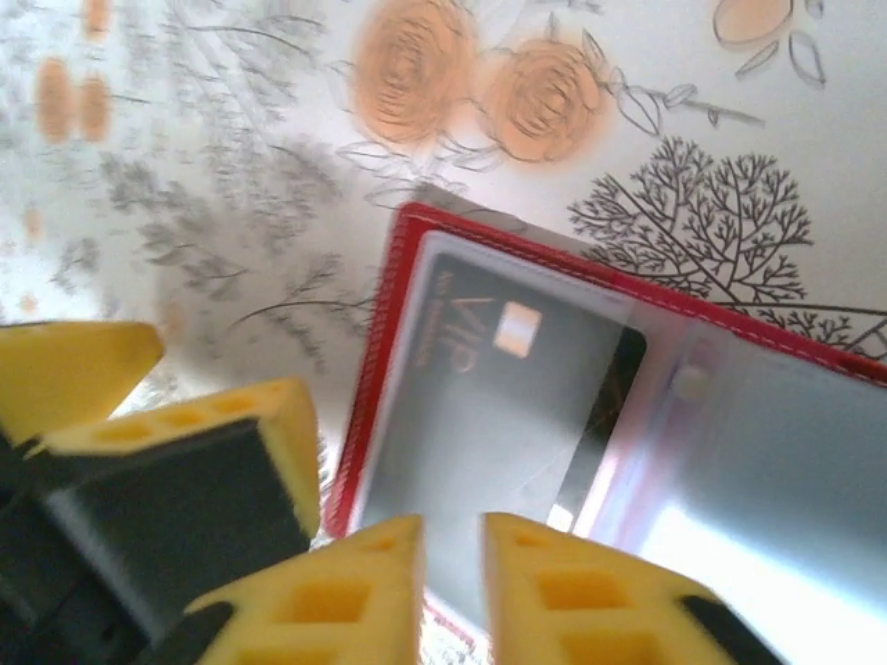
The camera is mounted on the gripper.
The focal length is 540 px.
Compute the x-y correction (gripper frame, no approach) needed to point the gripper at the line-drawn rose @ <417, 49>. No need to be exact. 1 centimeter left, 8 centimeters up.
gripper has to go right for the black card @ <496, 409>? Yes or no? Yes.
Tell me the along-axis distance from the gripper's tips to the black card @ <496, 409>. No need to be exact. About 5 centimeters.
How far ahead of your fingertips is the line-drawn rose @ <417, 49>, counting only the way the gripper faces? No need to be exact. About 9 centimeters.
